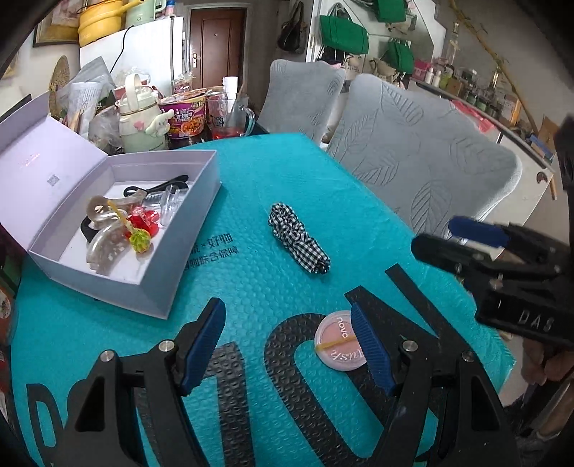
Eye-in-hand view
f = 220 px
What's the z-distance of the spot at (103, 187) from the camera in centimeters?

27.4 centimetres

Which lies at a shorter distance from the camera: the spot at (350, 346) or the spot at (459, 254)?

The spot at (459, 254)

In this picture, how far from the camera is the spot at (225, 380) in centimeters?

14.6 centimetres

